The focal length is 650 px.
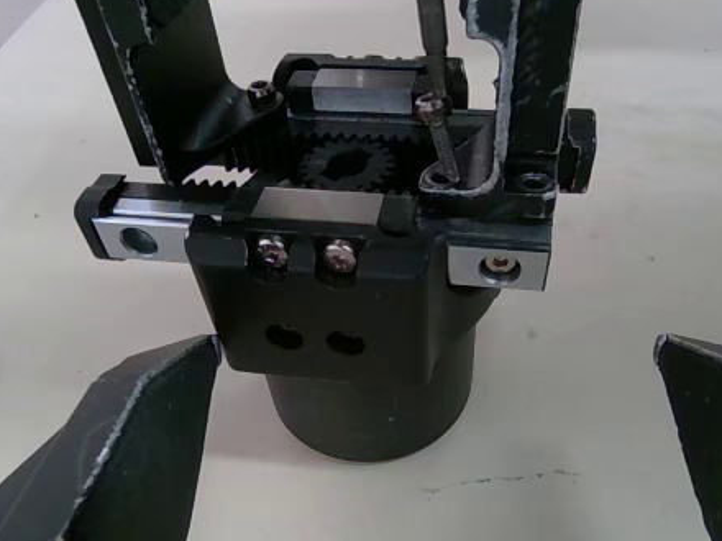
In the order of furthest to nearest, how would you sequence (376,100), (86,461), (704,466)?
(376,100) → (704,466) → (86,461)

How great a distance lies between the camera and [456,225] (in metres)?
0.087

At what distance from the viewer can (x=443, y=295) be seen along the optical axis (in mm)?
93

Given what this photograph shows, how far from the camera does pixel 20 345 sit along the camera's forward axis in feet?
0.526

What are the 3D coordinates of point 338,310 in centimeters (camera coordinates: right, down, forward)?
(-0.3, 0.6, 8.9)

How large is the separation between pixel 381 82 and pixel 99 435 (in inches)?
2.89

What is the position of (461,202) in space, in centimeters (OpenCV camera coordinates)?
(1.4, -0.9, 8.8)

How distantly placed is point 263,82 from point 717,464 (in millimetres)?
94

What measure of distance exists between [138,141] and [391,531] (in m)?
0.083

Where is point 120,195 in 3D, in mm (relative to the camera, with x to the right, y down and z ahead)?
(-37, -11, 101)

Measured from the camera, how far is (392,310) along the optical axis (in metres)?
0.086

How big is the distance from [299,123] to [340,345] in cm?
4.3

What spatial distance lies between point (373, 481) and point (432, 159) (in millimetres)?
66

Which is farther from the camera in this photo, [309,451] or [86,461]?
[309,451]

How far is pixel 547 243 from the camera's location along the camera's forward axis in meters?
0.083

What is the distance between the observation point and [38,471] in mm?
63

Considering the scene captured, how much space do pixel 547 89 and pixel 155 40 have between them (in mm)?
51

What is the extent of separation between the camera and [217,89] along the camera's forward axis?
4.45 inches

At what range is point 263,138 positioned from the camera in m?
0.113

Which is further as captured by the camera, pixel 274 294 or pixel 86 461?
pixel 274 294

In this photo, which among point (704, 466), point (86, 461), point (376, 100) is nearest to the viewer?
point (86, 461)

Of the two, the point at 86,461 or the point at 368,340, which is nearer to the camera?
the point at 86,461

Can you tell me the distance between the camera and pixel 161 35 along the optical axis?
93 millimetres
